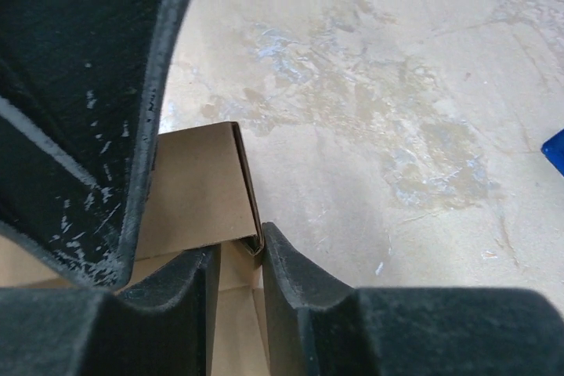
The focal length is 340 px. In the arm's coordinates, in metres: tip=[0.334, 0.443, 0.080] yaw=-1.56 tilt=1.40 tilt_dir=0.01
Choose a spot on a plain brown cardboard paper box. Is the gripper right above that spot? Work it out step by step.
Plain brown cardboard paper box: pixel (201, 211)
Spot straight below the gripper: (240, 228)
Offset right in the picture ≈ -0.013 m
Offset up in the picture ≈ -0.008 m (measured in the arm's xy plane; from this camera angle, the point appears above the landing spot)
Picture right, in the arm's axes = (cos(yaw), sin(yaw)) = (cos(-1.56), sin(-1.56)) = (0.011, -1.000)
Picture up, in the arm's axes = (-sin(yaw), cos(yaw)) = (1.000, 0.011)
Move = offset right × picture right + offset up × picture up = -0.013 × (0.011, -1.000) + (-0.008) × (1.000, 0.011) = (-0.008, 0.013) m
New position = tip + move = (0.334, 0.443) + (-0.008, 0.013) = (0.326, 0.456) m
Distance to move = √((-0.008)² + 0.013²) = 0.015 m
Lined up (within 0.02 m)? 0.015 < 0.02, so yes
